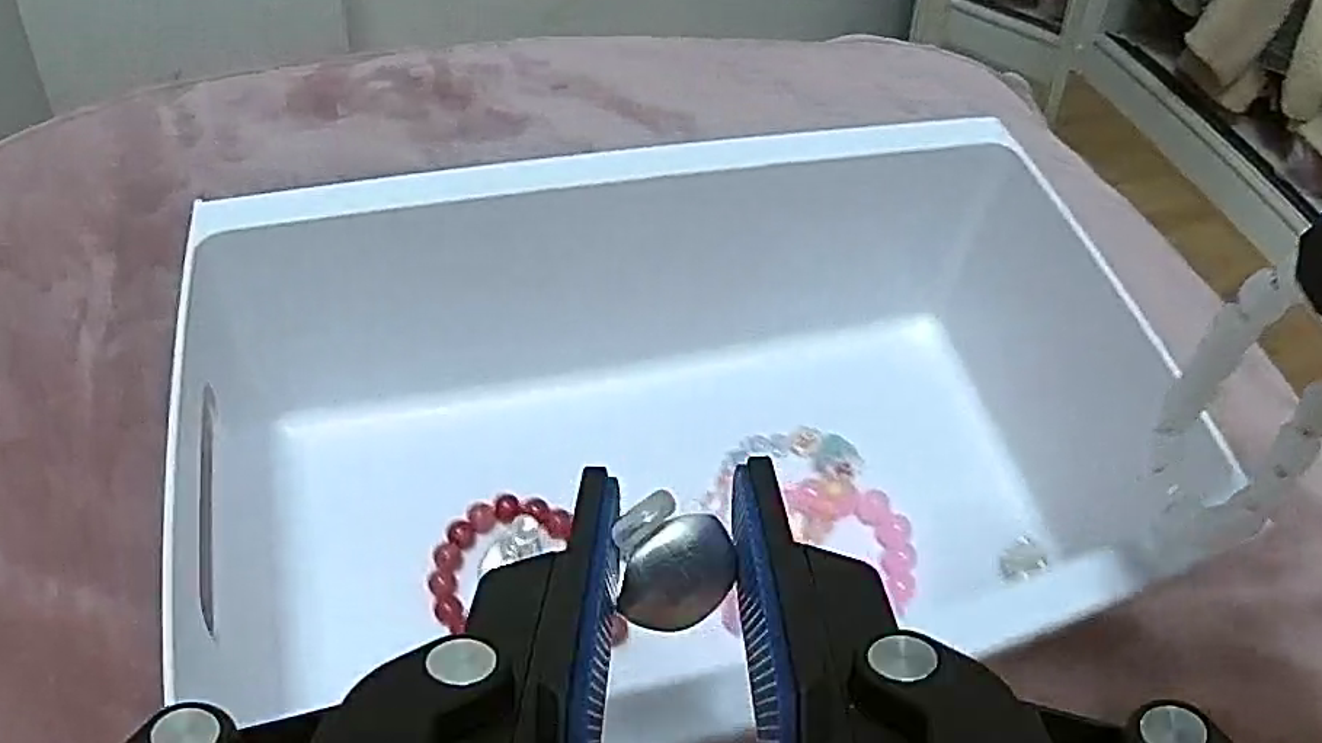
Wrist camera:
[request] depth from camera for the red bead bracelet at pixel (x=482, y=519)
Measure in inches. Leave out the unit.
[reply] 11.7
